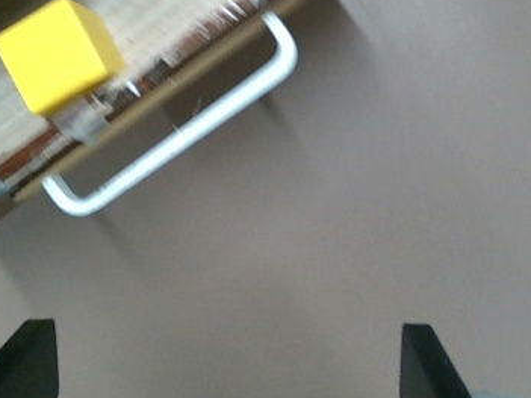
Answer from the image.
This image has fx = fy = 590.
If we keep only the pixel columns to the right of the yellow block @ (59,53)'s center, is the white handle @ (267,77)'s center kept? -> yes
Knock the yellow block @ (59,53) into the white handle @ (267,77): which way does the white handle @ (267,77) go on camera, left or right? -> right
